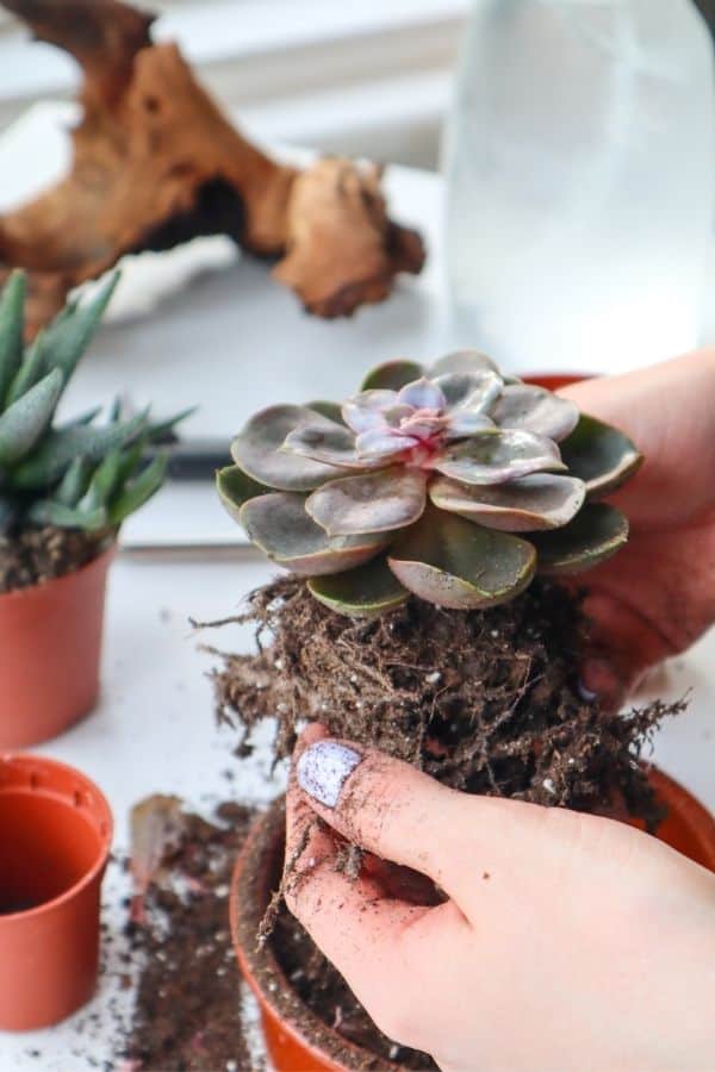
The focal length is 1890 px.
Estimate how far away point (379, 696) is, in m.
0.53
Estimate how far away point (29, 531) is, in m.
0.70
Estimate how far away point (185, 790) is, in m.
0.70
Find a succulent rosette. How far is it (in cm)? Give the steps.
Pixel: (429, 486)
Edge pixels: (222, 493), (633, 472)
Size in the image = sqrt((633 - 222)^2 + (493 - 472)^2) = 412 px
Actual size ≈ 11.3 cm
Distance from the camera = focal length * actual size / size in the image = 1890 * 11.3 / 412 = 51.8 cm
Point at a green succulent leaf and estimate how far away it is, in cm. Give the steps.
Pixel: (513, 502)
Edge pixels: (431, 500), (583, 502)
Size in the image = sqrt((583 - 431)^2 + (502 - 500)^2) = 152 px
Actual size ≈ 4.1 cm
Distance from the camera = focal length * actual size / size in the image = 1890 * 4.1 / 152 = 51.0 cm
